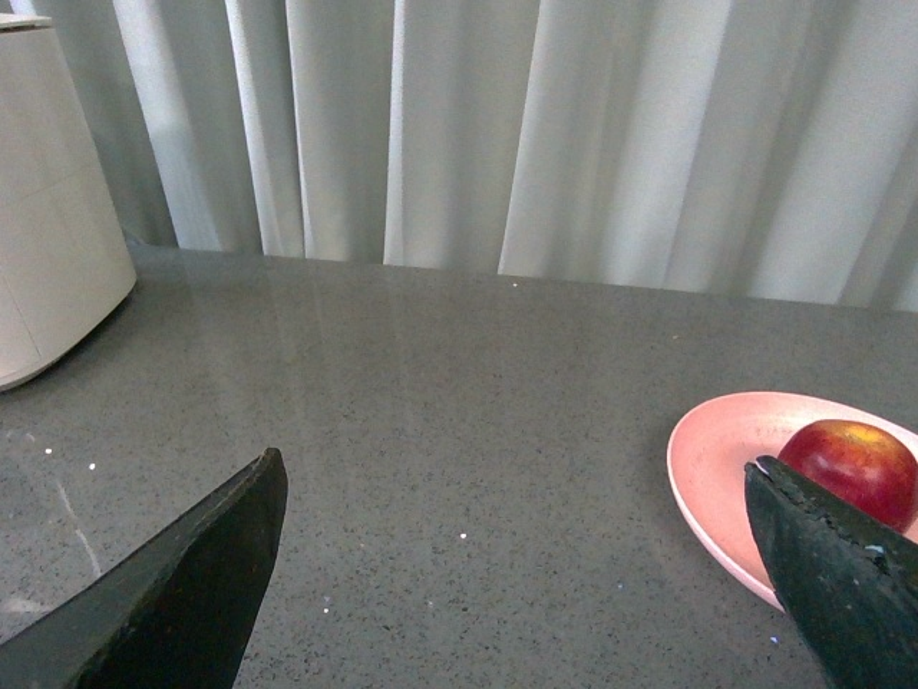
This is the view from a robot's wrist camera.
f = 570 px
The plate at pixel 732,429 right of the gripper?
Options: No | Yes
Yes
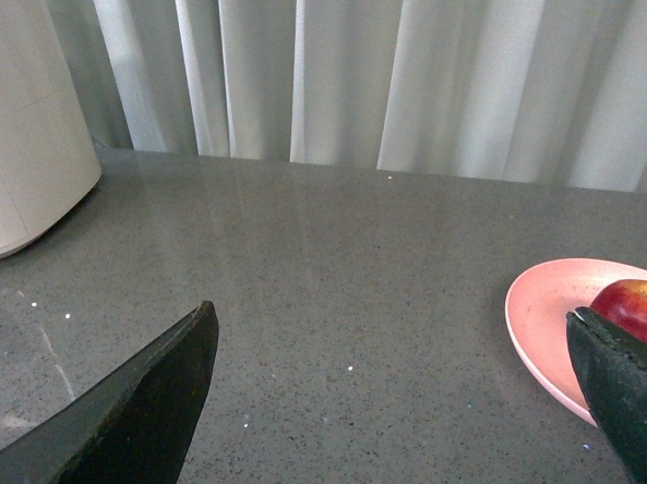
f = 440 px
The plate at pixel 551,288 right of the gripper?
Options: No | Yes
Yes
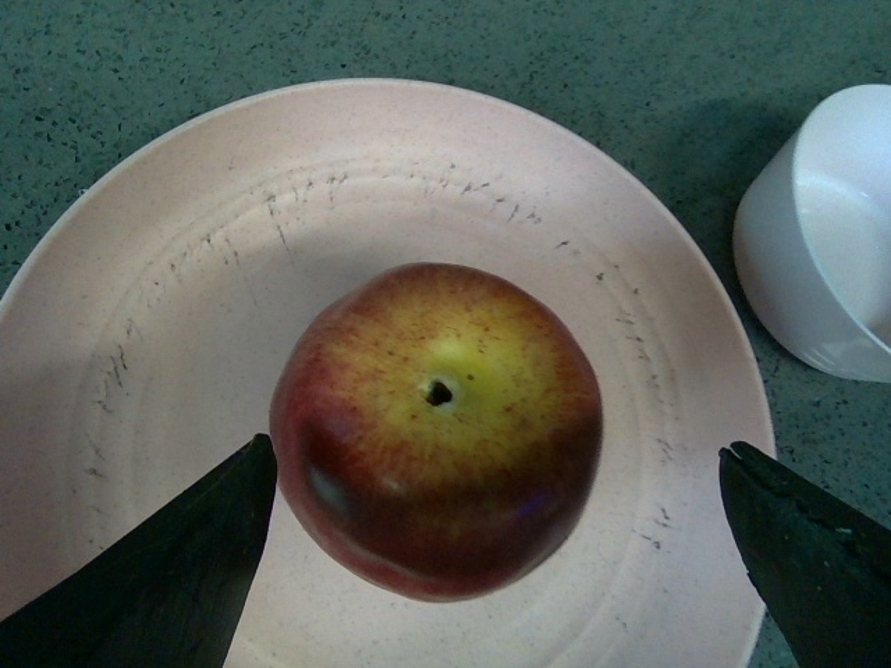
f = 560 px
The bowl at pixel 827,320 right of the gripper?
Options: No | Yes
Yes
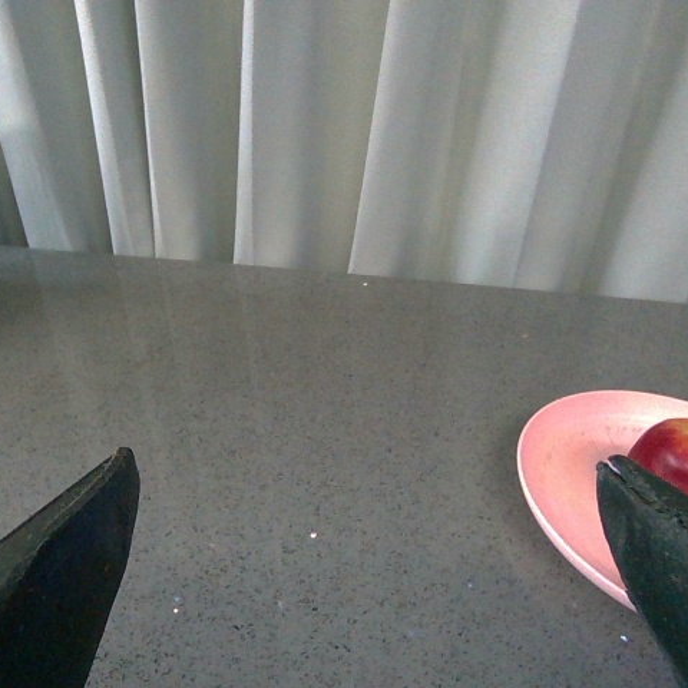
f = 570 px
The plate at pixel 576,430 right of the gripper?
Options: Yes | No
Yes
